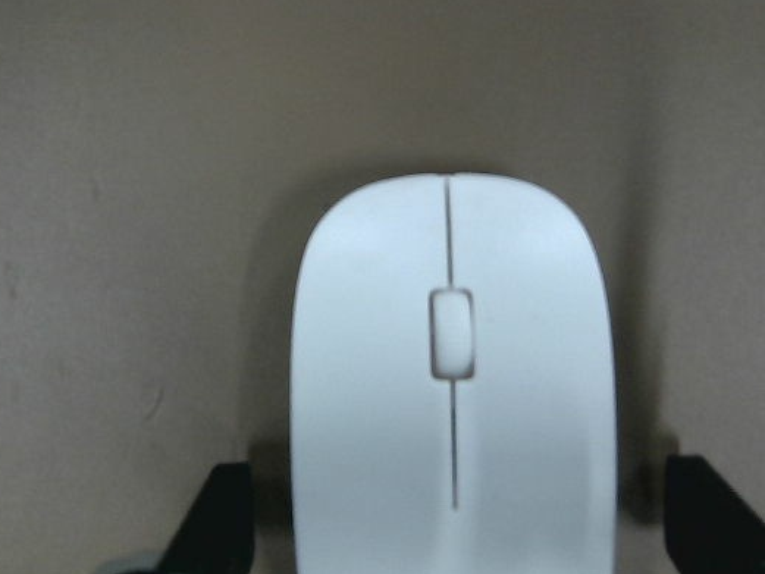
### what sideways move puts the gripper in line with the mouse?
left: 0.003 meters

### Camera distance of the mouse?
0.116 meters

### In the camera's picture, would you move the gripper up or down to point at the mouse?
up

